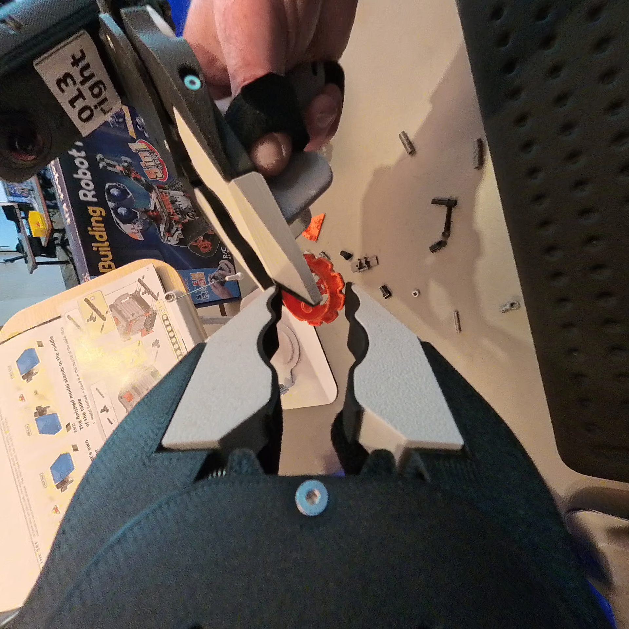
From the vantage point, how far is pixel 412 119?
0.909ft

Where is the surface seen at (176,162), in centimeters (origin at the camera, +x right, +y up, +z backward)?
(-7.9, 8.6, -15.0)

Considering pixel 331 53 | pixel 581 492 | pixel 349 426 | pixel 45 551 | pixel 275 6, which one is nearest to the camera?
pixel 349 426

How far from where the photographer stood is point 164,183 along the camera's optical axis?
42.6 centimetres

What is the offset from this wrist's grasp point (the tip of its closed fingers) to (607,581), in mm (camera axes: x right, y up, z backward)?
(262, -254, -84)

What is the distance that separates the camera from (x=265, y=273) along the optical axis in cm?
15.5

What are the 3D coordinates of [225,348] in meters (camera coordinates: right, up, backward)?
(-0.030, -0.012, -0.090)

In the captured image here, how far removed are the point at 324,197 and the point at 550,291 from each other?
10.64 inches

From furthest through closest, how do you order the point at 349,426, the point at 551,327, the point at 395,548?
the point at 551,327 → the point at 349,426 → the point at 395,548

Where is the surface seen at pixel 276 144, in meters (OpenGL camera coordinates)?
(-0.017, 0.077, -0.119)

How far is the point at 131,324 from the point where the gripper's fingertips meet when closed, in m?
0.282

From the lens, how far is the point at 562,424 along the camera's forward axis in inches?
9.29

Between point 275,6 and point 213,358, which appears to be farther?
point 275,6

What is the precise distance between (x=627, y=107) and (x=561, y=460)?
0.290m

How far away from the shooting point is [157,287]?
0.329 meters

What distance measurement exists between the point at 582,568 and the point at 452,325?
25.0cm

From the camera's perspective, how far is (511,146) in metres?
0.219

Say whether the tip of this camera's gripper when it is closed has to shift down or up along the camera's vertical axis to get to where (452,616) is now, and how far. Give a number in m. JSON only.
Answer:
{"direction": "down", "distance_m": 0.058}

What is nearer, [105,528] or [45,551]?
[105,528]

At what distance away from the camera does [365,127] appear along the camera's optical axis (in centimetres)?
30.9

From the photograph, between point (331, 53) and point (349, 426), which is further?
point (331, 53)

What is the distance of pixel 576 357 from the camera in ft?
0.716

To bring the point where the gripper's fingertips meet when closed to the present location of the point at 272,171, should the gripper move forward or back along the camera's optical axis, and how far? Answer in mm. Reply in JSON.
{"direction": "back", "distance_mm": 29}

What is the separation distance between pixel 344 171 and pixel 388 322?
11.72 inches

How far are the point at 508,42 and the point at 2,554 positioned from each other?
69.8 cm

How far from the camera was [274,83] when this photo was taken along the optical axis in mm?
116

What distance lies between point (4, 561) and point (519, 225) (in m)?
0.630
